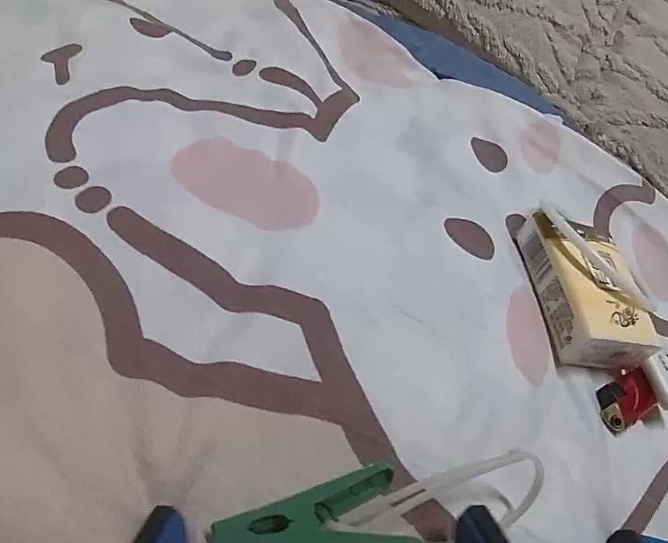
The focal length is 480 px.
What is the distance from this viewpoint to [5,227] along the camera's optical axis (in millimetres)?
130

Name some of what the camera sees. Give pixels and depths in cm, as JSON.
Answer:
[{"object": "green plastic clothes peg", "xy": [316, 535], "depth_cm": 9.8}]

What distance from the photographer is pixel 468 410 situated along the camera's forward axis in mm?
147

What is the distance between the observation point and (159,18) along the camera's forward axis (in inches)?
9.47

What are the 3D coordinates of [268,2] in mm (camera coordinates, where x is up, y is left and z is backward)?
(181, 40, -280)

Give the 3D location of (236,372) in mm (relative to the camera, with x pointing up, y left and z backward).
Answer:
(-28, 27, -130)

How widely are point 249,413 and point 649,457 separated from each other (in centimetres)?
18.4

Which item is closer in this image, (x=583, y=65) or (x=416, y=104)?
(x=416, y=104)

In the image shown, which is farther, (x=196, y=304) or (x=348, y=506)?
(x=196, y=304)

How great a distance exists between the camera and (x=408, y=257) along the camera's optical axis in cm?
18.5

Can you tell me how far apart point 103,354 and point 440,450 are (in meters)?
0.102

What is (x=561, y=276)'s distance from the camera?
19.6 centimetres

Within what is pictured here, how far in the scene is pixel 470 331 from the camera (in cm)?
17.0

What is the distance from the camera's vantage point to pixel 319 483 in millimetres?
117

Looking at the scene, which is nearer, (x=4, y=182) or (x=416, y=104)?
(x=4, y=182)

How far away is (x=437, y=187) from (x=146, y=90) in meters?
0.143

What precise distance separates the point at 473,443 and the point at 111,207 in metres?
0.142

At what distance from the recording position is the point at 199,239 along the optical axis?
0.156m
